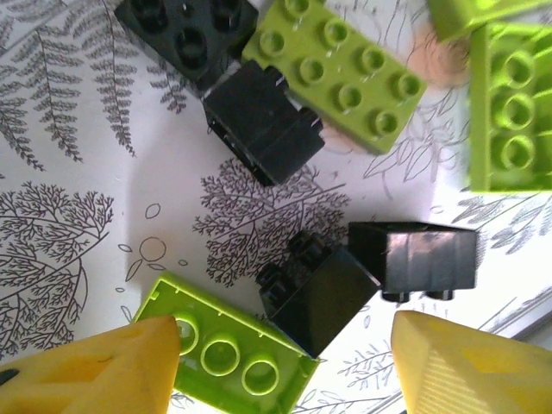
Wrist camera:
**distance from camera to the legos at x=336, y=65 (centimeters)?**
approx. 11.8 centimeters

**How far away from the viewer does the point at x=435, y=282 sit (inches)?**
approx. 4.0 inches

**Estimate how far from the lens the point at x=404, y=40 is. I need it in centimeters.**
approx. 13.3 centimeters

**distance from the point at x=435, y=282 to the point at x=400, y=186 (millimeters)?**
approx. 45 millimeters

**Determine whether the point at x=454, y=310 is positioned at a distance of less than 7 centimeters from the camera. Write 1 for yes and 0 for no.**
0

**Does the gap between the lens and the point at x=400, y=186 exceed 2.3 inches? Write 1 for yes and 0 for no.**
1

